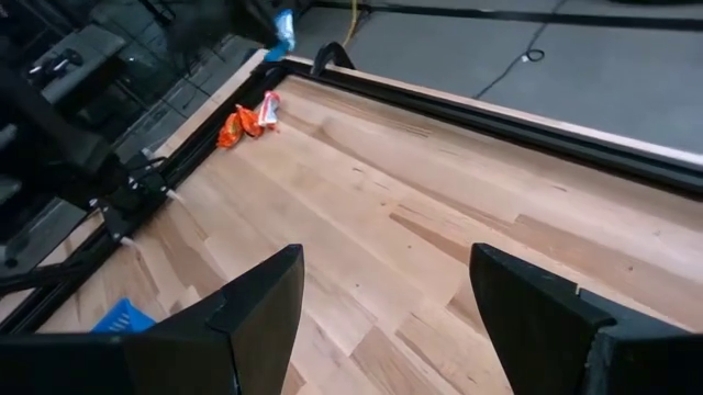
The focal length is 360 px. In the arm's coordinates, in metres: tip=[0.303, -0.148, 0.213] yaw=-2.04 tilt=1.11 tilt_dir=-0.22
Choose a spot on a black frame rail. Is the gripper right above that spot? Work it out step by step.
Black frame rail: pixel (461, 110)
Going straight down, the gripper lands: below the picture
Gap right in the picture ≈ 0.028 m
Gap up in the picture ≈ 0.297 m
Picture right, in the arm's axes = (cos(yaw), sin(yaw)) = (cos(-2.04), sin(-2.04)) = (-0.452, -0.892)
Picture up, in the arm's axes = (-sin(yaw), cos(yaw)) = (0.892, -0.452)
Move = gap right · picture right + gap up · picture up = 0.028 · (-0.452, -0.892) + 0.297 · (0.892, -0.452) = (0.252, -0.159) m
Target = tip + move = (0.303, -0.148) + (0.252, -0.159) = (0.555, -0.307) m
Distance to move = √(0.252² + (-0.159)²) = 0.298 m
Lined up (within 0.02 m)? 0.298 ≥ 0.02, so no
